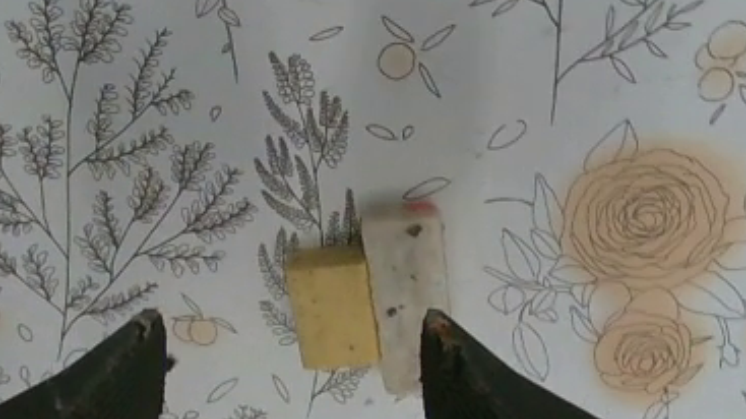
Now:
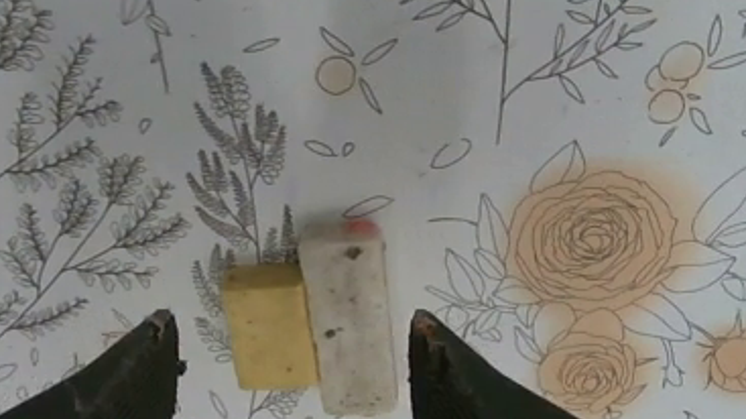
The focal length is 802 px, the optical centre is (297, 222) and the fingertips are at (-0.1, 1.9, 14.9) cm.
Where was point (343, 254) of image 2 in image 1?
[405, 231]
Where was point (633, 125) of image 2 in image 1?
[683, 103]
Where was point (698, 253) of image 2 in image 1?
out of view
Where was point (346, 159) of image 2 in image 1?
[406, 142]
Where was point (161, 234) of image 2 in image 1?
[229, 219]
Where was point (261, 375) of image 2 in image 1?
[324, 355]
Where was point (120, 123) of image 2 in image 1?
[192, 111]
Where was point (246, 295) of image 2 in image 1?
[311, 274]
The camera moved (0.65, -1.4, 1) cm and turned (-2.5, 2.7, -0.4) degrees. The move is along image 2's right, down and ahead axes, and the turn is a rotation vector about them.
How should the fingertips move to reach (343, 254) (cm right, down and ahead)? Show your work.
Match in image 1: (405, 231)
Lens distortion: small
Without the rotation = (405, 231) rotated by (2.5, -2.7, 0.4) degrees = (367, 197)
Disparity in y = 197 − 254 = -57 px
Pixels from centre = 197 − 222 = -25 px
Depth = (focal length × move down − pixels from centre × move ahead) ÷ disparity = (802 × (-1.4) − (-25) × 1) ÷ (-57) = (-1122.8 − (-25)) ÷ (-57) = -1097.8 ÷ (-57) = 19.3 cm
Right of the camera = (x − centre x) × depth ÷ focal length = (343 − 297) × 19.3 ÷ 802 = 1.1 cm
Down from the camera = (y − centre y) × depth ÷ focal length = (254 − 222) × 19.3 ÷ 802 = 0.8 cm
From the fingertips = (right, down, depth) − fingertips = (1.1, 0.8, 19.3) − (-0.1, 1.9, 14.9) = (1.2, -1.1, 4.4) cm
Would the fingertips close on that exact spot? no
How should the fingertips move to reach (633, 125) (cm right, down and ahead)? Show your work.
Match in image 1: (683, 103)
Lens distortion: small
Without the rotation = (683, 103) rotated by (2.5, -2.7, 0.4) degrees = (641, 72)
Disparity in y = 72 − 125 = -53 px
Pixels from centre = 72 − 222 = -150 px
Depth = (focal length × move down − pixels from centre × move ahead) ÷ disparity = (802 × (-1.4) − (-150) × 1) ÷ (-53) = (-1122.8 − (-150)) ÷ (-53) = -972.8 ÷ (-53) = 18.4 cm
Right of the camera = (x − centre x) × depth ÷ focal length = (633 − 297) × 18.4 ÷ 802 = 7.7 cm
Down from the camera = (y − centre y) × depth ÷ focal length = (125 − 222) × 18.4 ÷ 802 = -2.2 cm
From the fingertips = (right, down, depth) − fingertips = (7.7, -2.2, 18.4) − (-0.1, 1.9, 14.9) = (7.8, -4.1, 3.5) cm
Would the fingertips close on that exact spot? no
